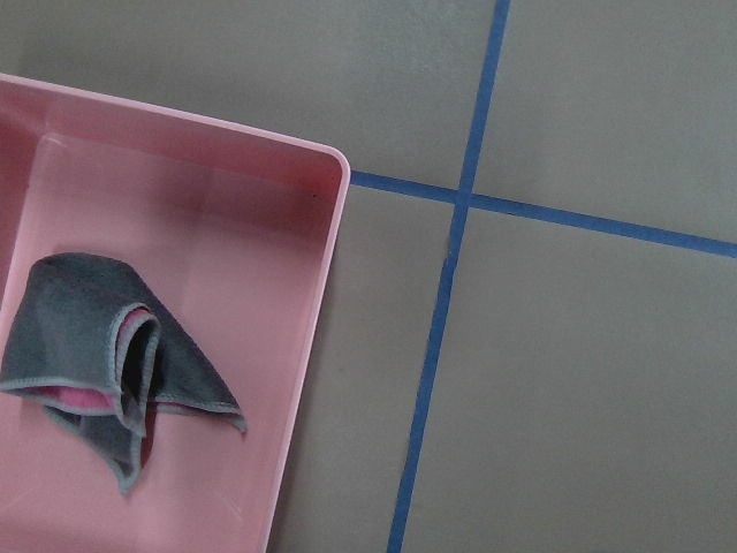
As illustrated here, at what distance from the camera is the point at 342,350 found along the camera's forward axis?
389mm

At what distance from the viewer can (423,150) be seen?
39.0 cm

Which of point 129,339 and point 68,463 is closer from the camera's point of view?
point 129,339

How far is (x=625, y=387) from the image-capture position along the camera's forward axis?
39.1cm

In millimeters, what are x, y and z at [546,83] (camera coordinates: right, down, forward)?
(130, -140, 391)

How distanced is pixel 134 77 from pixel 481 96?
0.25 metres

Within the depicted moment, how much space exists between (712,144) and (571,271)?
0.14 metres

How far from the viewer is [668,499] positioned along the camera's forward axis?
1.280 ft

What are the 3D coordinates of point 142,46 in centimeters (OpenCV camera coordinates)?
(-16.6, -16.7, 38.8)

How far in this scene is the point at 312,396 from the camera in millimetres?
389

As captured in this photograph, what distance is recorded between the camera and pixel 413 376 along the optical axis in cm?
39.0

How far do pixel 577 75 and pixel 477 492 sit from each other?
31.5 cm

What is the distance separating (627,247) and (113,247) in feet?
1.23

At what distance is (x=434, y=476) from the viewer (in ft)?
1.28

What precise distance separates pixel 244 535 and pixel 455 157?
1.037 feet

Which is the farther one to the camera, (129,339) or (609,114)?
(609,114)

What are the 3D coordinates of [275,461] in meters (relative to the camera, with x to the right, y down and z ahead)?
(-0.069, 0.136, 0.388)

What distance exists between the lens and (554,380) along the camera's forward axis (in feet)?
1.28

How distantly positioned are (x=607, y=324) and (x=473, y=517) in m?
0.17

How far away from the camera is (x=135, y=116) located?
0.30 meters
